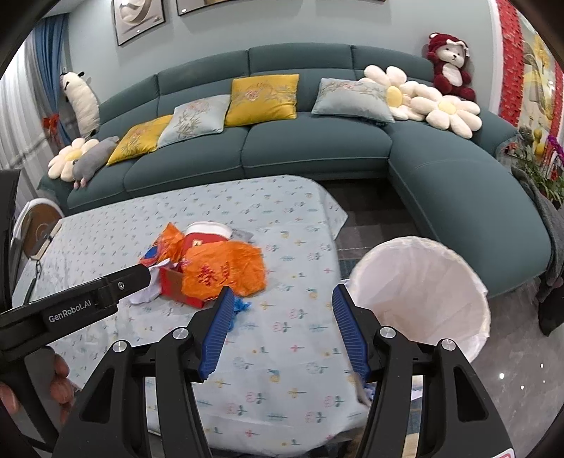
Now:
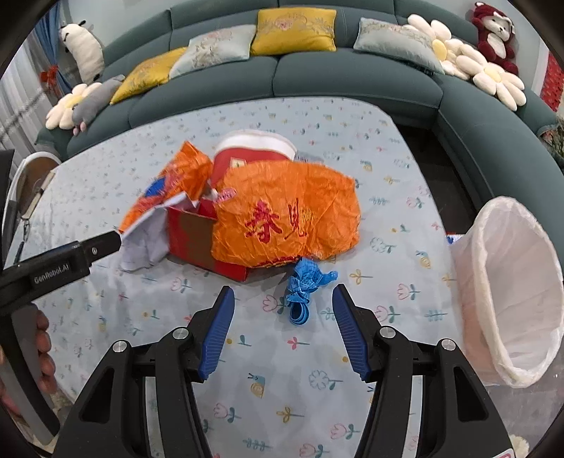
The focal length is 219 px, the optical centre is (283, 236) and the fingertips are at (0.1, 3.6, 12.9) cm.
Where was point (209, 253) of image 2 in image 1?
[181, 291]
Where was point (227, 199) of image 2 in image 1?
[188, 264]
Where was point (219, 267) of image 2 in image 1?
[188, 300]
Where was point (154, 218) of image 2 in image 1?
[152, 273]
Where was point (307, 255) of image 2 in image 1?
[235, 293]
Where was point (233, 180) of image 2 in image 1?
[190, 254]
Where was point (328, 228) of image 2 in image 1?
[246, 278]
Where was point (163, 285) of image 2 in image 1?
[156, 312]
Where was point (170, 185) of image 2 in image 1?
[160, 252]
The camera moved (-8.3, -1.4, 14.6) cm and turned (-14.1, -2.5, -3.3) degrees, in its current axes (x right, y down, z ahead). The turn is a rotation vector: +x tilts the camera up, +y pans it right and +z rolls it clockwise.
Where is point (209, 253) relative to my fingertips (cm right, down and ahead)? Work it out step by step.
Same point in image 1: (181, 291)
Lens distortion: too large to triangulate
Estimated depth: about 18.5 cm
Right of the camera: about -6.5 cm
Down from the camera: about 1.5 cm
Offset = (right, down, depth) - fingertips = (-6.5, 1.5, 18.5) - (0.1, 3.6, 12.9) = (-6.6, -2.1, 5.6) cm
Between the fingers? no
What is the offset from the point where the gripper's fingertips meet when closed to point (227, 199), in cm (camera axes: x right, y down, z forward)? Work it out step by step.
Same point in image 1: (188, 264)
Lens distortion: too large to triangulate
Estimated depth: about 14.6 cm
Right of the camera = (x - centre x) * depth / focal length = (227 - 283) * 14.6 / 219 = -3.7 cm
Down from the camera = (y - centre y) * depth / focal length = (199 - 236) * 14.6 / 219 = -2.5 cm
Offset = (right, down, depth) - fingertips = (-3.7, -2.5, 14.6) - (0.1, 3.6, 12.9) = (-3.8, -6.1, 1.7) cm
Between the fingers? no
